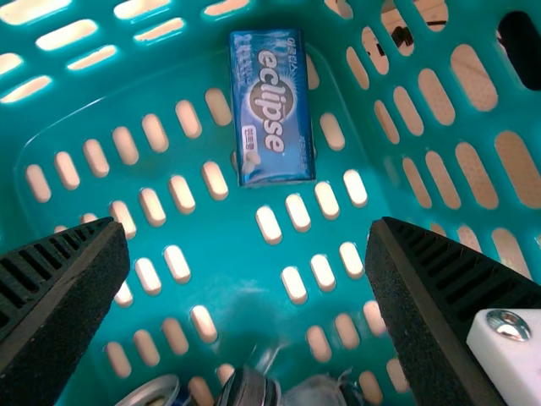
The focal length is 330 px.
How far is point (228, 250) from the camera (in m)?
0.189
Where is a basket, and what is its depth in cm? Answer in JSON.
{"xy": [115, 114], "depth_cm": 18.4}
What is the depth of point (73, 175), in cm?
18.4
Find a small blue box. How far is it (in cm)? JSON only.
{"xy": [269, 76], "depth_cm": 16.5}
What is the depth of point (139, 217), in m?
0.187
